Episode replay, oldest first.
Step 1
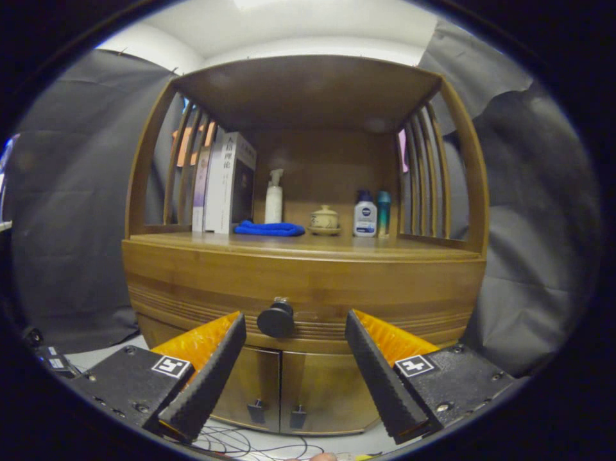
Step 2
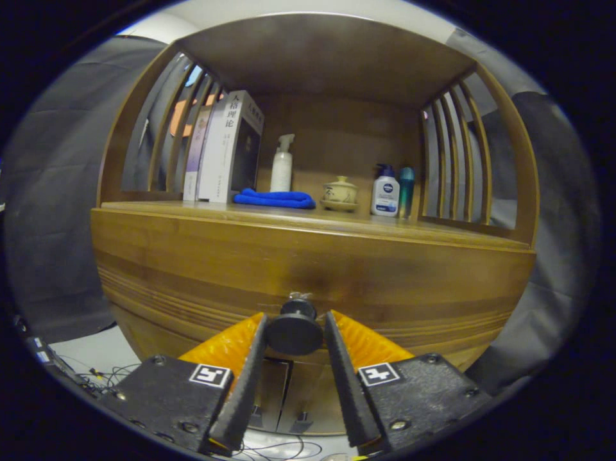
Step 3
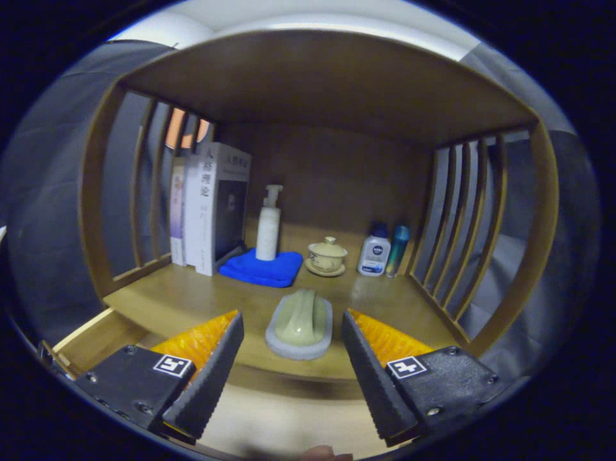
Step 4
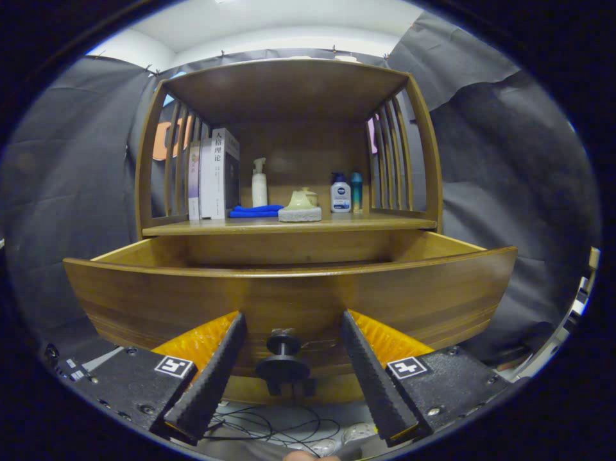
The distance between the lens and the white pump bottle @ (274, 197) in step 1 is 53 cm.
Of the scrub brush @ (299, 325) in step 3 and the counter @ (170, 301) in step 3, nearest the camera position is the scrub brush.
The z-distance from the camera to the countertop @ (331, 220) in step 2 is 15 cm.
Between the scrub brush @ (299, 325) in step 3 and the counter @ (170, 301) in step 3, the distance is 20 cm.
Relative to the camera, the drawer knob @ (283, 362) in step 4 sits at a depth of 10 cm.
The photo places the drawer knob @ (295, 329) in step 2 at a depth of 11 cm.
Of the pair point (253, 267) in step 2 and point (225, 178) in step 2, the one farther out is point (225, 178) in step 2.
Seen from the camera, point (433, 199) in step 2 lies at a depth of 42 cm.
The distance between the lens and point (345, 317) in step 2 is 13 cm.
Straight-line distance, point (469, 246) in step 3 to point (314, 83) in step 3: 35 cm.
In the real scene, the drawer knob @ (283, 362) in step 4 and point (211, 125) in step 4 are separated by 75 cm, point to point.
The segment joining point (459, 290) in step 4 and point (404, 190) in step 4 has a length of 37 cm.
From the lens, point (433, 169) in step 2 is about 41 cm away.
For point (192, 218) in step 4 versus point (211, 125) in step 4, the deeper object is point (211, 125) in step 4.
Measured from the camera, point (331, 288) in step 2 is 14 cm away.
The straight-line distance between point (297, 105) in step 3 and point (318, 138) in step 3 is 14 cm.
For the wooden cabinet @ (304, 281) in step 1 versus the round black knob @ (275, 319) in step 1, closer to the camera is the round black knob.
